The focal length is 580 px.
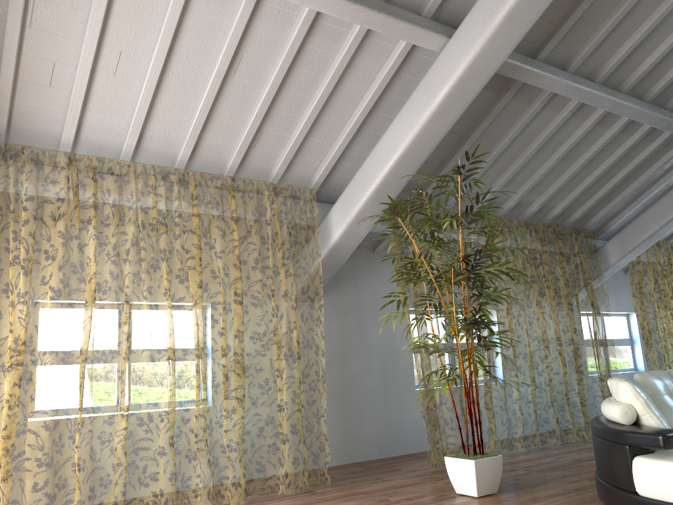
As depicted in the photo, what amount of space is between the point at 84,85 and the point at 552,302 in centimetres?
1263

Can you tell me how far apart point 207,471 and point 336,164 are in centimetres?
671

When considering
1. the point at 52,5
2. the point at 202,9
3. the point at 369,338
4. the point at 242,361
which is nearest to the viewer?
the point at 52,5

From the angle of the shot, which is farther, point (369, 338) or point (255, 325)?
point (255, 325)

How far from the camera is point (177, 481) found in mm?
9783

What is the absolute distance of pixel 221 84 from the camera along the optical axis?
4.28m

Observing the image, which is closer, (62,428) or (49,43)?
(49,43)

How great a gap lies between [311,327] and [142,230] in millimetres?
3914

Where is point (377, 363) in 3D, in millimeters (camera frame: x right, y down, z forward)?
(452, 1225, 6407)

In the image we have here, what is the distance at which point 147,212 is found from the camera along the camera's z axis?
11310 millimetres

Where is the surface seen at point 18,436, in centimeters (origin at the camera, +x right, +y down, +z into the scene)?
(-577, 334, 1057)

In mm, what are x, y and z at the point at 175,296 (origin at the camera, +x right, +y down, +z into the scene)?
(-3049, 829, 11057)

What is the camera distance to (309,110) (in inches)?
184

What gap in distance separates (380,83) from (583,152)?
2.94 m

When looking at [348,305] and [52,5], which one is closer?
[52,5]

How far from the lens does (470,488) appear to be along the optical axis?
13.5ft

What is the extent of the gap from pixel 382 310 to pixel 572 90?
2985mm

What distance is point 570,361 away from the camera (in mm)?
10840

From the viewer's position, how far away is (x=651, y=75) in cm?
568

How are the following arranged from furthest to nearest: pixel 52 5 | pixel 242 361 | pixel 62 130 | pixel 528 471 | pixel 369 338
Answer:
pixel 242 361 > pixel 369 338 > pixel 528 471 > pixel 62 130 > pixel 52 5

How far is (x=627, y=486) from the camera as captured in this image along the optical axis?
332 centimetres

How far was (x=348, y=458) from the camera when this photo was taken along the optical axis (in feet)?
19.6

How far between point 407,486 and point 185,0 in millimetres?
3887
